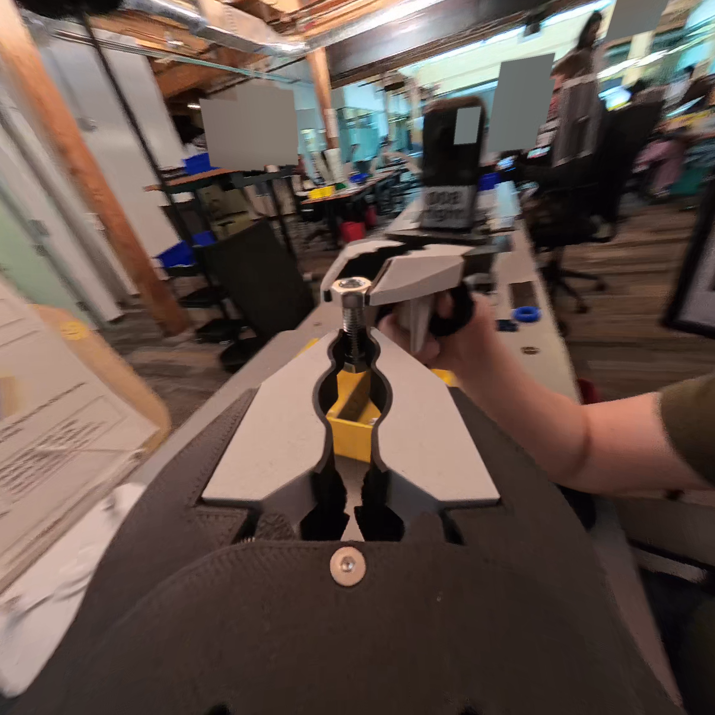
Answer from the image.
depth from camera for point [666, 76]
A. 6.95 meters
B. 4.02 meters
Answer: B.
How far does the camera sit from point [133, 426]?
A. 0.28 meters
B. 0.41 meters
C. 0.19 meters
D. 0.60 meters
Answer: B.
How far away does point [178, 312] sit from the point where this was shot?
A. 5.19 meters
B. 9.12 meters
C. 2.96 meters
D. 16.01 meters
Answer: C.
